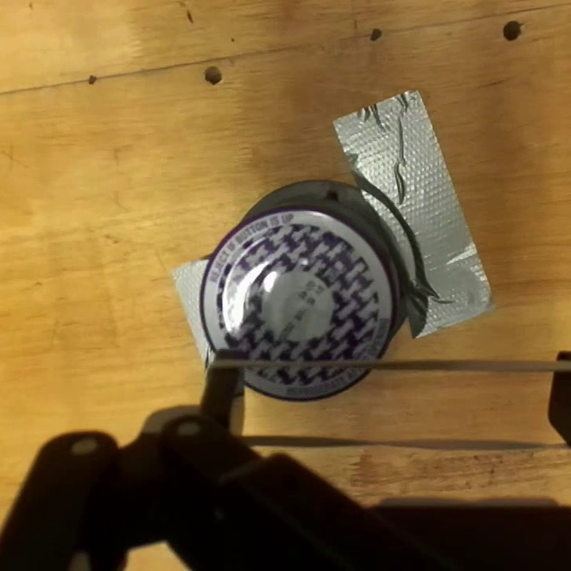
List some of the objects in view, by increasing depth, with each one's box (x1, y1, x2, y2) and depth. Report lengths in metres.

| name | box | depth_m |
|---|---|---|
| jar with purple lid | [201, 181, 404, 400] | 0.191 |
| silver duct tape | [334, 91, 492, 337] | 0.313 |
| silver duct tape | [172, 259, 213, 363] | 0.332 |

